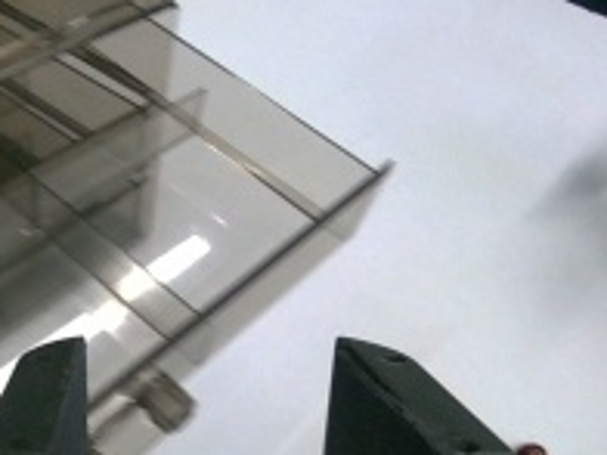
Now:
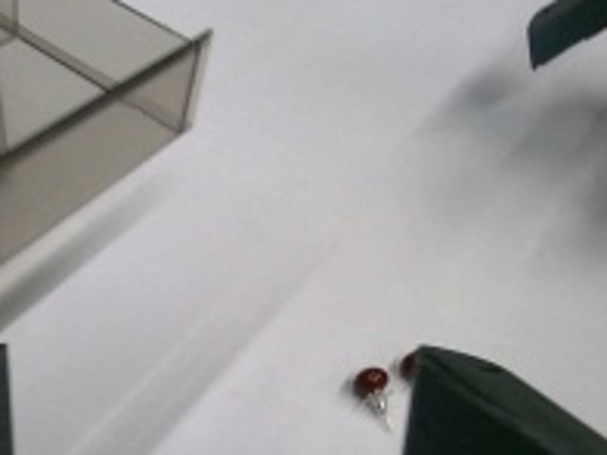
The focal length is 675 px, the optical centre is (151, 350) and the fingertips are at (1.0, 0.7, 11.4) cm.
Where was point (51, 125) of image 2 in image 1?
[272, 255]
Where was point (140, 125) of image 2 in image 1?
[326, 242]
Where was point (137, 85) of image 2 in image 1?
[338, 213]
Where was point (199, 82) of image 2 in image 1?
[369, 201]
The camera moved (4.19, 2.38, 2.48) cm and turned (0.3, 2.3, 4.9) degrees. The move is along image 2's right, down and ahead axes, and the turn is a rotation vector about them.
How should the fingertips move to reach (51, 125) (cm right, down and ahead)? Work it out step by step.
In image 1: (272, 255)
Lens distortion: small
Corrected for the turn = (272, 255) rotated by (-0.3, -2.3, -4.9) degrees = (236, 250)
Parallax in x = 236 - 51 = 185 px
Pixels from centre = 236 - 151 = 85 px
Depth = (focal length · move right - pixels from centre · move ahead) / parallax = (675 · 4.19 - 85 · 2.48) / 185 = (2828.25 - 210.8) / 185 = 2617.45 / 185 = 14.1 cm
Right of the camera = (x - centre x) · depth / focal length = (51 - 151) · 14.1 / 675 = -2.1 cm
Down from the camera = (y - centre y) · depth / focal length = (125 - 350) · 14.1 / 675 = -4.7 cm
Offset = (right, down, depth) - fingertips = (-2.1, -4.7, 14.1) - (1.0, 0.7, 11.4) = (-3.1, -5.4, 2.7) cm
If I closed now, would that point be between the fingertips? no
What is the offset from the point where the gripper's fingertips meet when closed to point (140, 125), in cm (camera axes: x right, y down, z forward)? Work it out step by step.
In image 1: (326, 242)
Lens distortion: small
Corrected for the turn = (326, 242) rotated by (-0.3, -2.3, -4.9) degrees = (288, 233)
Parallax in x = 288 - 140 = 148 px
Pixels from centre = 288 - 151 = 137 px
Depth = (focal length · move right - pixels from centre · move ahead) / parallax = (675 · 4.19 - 137 · 2.48) / 148 = (2828.25 - 339.76) / 148 = 2488.49 / 148 = 16.8 cm
Right of the camera = (x - centre x) · depth / focal length = (140 - 151) · 16.8 / 675 = -0.3 cm
Down from the camera = (y - centre y) · depth / focal length = (125 - 350) · 16.8 / 675 = -5.6 cm
Offset = (right, down, depth) - fingertips = (-0.3, -5.6, 16.8) - (1.0, 0.7, 11.4) = (-1.3, -6.3, 5.4) cm
If I closed now, would that point be between the fingertips? no
